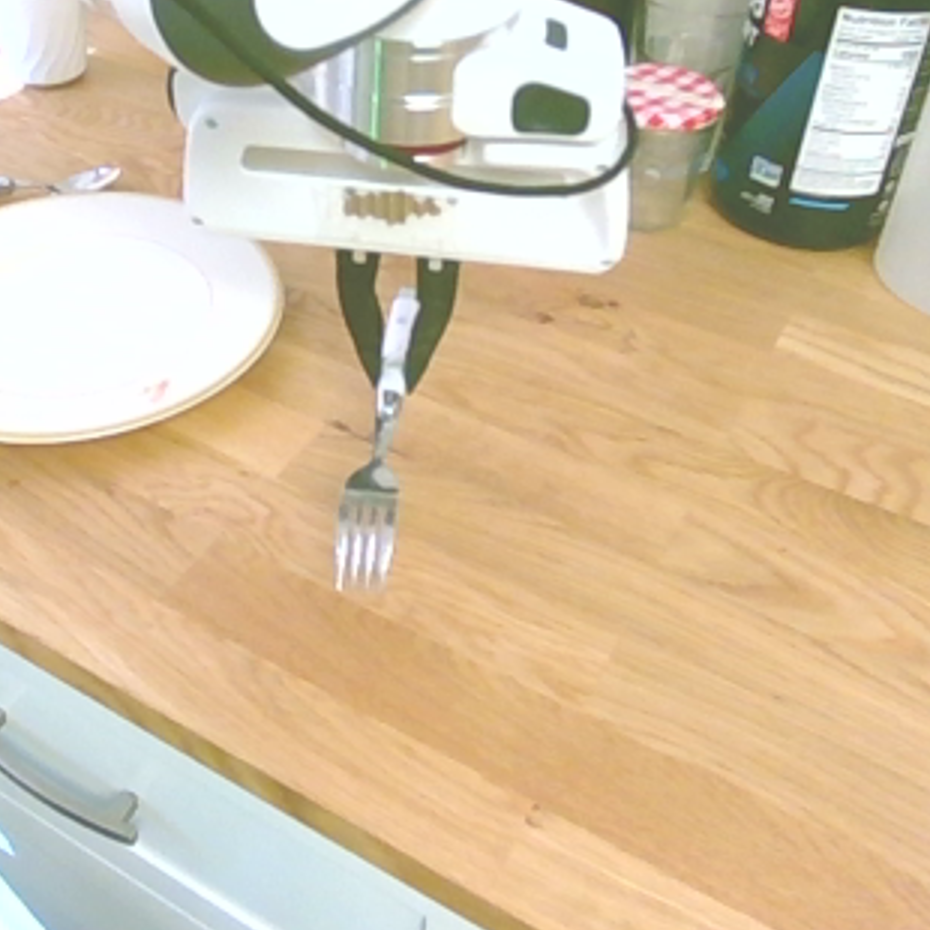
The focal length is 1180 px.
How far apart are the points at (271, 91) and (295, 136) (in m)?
0.02
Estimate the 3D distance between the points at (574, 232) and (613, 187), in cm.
3.2
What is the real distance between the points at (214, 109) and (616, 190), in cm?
17.1
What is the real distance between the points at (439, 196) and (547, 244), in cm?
5.2
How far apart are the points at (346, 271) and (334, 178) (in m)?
0.06
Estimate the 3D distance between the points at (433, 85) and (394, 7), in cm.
6.8
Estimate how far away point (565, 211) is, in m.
0.50
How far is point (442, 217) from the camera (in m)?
0.52
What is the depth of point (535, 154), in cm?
48.4
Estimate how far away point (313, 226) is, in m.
0.53
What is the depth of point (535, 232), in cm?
51.3
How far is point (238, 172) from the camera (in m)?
0.52
